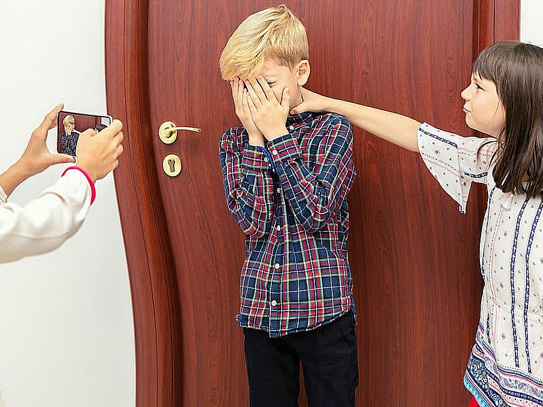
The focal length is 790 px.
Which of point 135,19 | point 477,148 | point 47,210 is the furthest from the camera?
point 135,19

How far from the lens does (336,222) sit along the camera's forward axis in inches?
60.8

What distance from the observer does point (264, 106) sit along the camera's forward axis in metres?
1.45

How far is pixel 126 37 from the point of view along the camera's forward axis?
5.73 ft

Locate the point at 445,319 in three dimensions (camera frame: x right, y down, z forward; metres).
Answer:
(0.37, 0.25, 1.70)

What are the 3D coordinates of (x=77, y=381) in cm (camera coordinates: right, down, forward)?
(-47, 43, 187)

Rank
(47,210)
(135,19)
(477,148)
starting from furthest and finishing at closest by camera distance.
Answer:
(135,19), (477,148), (47,210)

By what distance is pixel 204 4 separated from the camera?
5.68ft

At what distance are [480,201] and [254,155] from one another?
491mm

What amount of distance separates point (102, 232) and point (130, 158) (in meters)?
0.20

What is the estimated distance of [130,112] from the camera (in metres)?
1.75

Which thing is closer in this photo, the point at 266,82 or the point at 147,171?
the point at 266,82

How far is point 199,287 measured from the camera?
182cm

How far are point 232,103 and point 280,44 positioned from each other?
0.27 m

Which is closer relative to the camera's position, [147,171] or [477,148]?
[477,148]

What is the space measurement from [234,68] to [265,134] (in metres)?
0.14

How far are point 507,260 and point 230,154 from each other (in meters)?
0.54

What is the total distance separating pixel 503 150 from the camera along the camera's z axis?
133 cm

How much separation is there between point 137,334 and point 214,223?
0.32 m

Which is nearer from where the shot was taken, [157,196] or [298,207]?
[298,207]

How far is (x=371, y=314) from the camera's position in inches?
68.8

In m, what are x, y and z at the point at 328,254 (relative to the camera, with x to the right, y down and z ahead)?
(0.11, 0.10, 1.51)

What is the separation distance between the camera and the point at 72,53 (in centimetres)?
179
